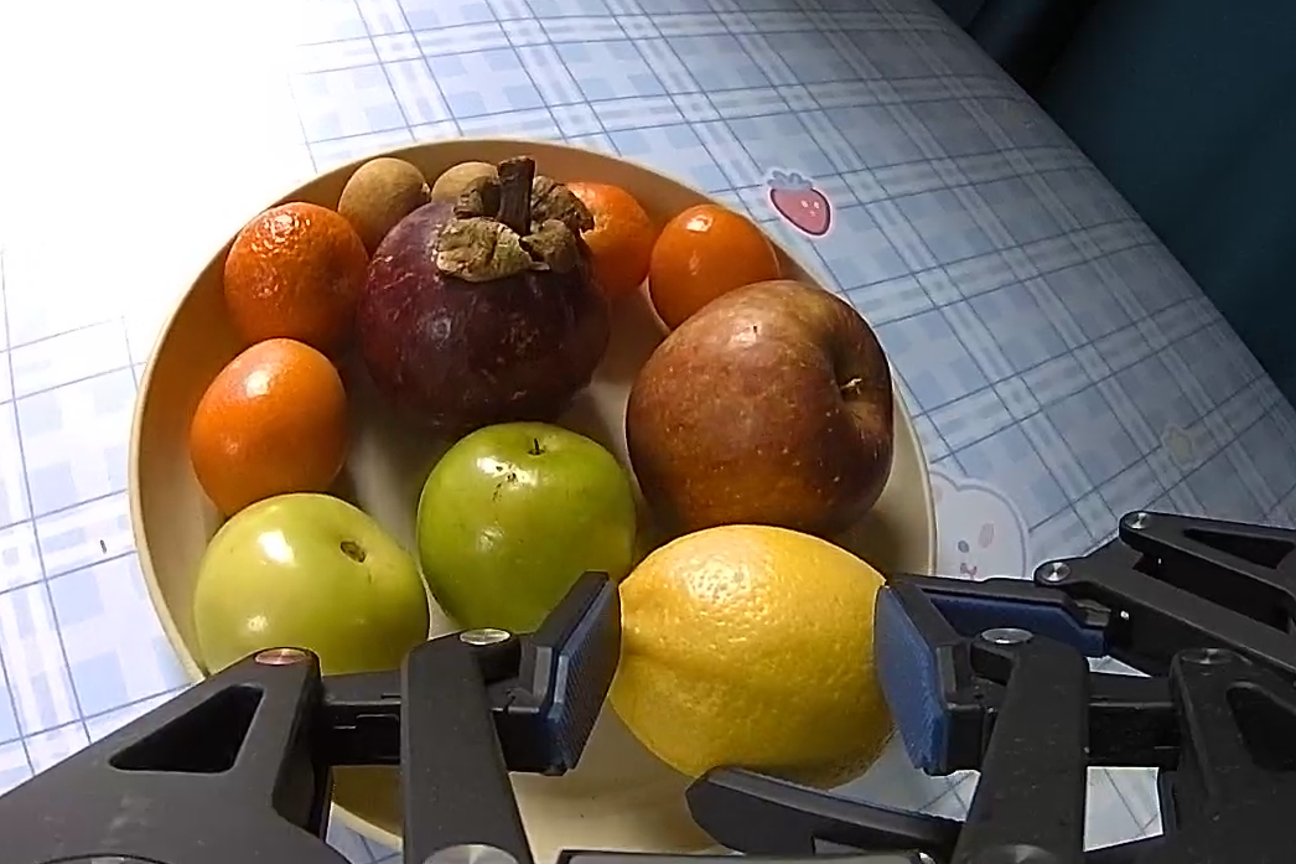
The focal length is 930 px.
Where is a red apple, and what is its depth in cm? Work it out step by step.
Position in the image: (761, 404)
Opposite edges: (627, 404), (895, 410)
Apparent span = sqrt((895 - 627)^2 + (410 - 404)^2) = 268 px
True span: about 6.0 cm
Distance = focal length * true span / apparent span = 930 * 6.0 / 268 = 20.8 cm
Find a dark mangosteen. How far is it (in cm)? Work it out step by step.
Position in the image: (482, 306)
Opposite edges: (458, 194), (506, 421)
Apparent span = sqrt((506 - 458)^2 + (421 - 194)^2) = 232 px
True span: about 4.9 cm
Distance = focal length * true span / apparent span = 930 * 4.9 / 232 = 19.6 cm
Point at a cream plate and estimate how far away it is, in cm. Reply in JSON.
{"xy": [153, 391], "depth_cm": 16.3}
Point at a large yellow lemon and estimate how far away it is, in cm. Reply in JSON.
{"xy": [747, 658], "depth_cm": 14.3}
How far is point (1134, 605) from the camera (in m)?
0.176
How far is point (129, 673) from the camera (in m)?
0.143
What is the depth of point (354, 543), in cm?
15.4
